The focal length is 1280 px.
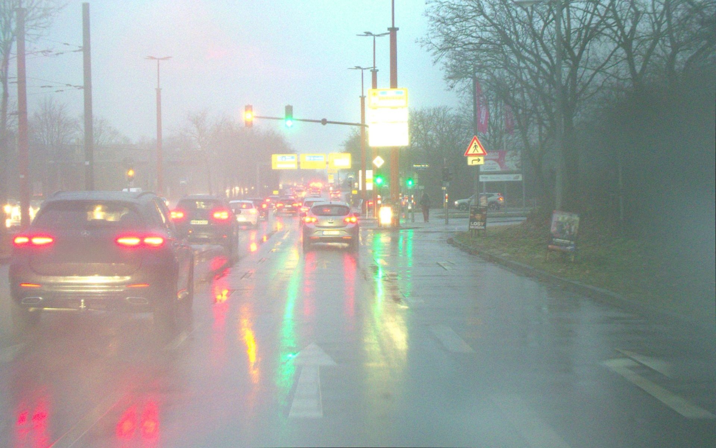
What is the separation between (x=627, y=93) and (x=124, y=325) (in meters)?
24.2

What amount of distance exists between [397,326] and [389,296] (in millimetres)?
1564

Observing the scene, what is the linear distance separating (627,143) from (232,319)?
23.5 meters

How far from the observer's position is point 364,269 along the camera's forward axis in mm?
65494

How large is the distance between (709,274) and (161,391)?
42.8 ft

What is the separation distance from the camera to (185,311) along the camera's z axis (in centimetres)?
1376

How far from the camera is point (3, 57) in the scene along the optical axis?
110 ft

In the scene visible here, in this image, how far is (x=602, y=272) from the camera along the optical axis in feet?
79.8

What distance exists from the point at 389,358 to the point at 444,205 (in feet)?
27.2

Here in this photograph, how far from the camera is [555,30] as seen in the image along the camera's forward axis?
1719 inches

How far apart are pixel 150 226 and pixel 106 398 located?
1.87m

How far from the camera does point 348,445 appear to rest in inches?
2547

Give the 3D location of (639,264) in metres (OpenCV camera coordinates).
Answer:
(5.96, 0.94, 26.80)

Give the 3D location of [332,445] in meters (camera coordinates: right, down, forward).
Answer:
(-1.15, 11.32, 64.46)

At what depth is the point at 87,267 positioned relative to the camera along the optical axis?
13.7 metres

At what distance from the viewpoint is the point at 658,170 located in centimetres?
3922

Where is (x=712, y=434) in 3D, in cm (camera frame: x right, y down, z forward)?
(240, 144, 860)

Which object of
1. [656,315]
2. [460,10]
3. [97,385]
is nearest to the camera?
[97,385]

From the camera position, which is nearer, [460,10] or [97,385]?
[97,385]

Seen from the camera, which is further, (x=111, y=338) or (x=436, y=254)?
(x=436, y=254)

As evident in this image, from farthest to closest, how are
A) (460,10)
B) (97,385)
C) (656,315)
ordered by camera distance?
1. (460,10)
2. (656,315)
3. (97,385)

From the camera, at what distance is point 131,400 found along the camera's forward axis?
536 inches
